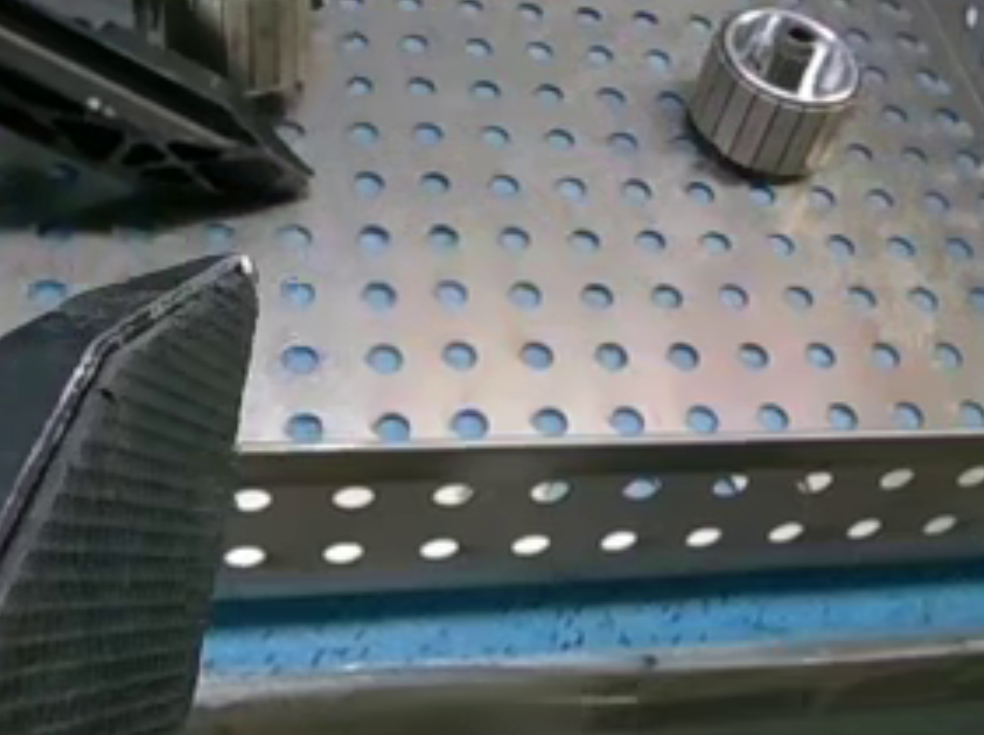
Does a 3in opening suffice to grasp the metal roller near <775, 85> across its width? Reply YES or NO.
YES
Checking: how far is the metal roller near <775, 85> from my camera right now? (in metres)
0.300
